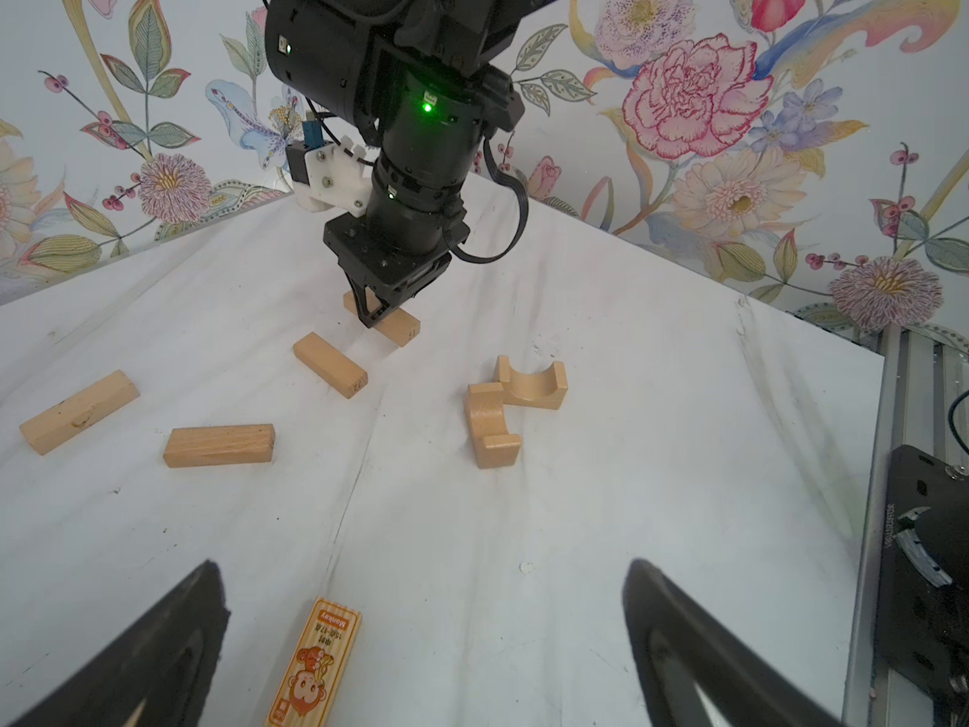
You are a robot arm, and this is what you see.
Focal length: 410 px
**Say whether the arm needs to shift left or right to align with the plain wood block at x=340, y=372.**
Left.

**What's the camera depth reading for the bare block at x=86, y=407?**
~0.329 m.

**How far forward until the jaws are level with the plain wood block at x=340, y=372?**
~0.261 m.

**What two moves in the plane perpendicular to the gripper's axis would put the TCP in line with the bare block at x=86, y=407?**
0.270 m to the left, 0.097 m down.

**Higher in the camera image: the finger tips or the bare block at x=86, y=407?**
The bare block at x=86, y=407.

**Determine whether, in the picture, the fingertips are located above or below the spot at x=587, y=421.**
Below.

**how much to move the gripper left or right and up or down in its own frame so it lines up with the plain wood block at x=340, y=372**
0.072 m to the left, 0.091 m down.

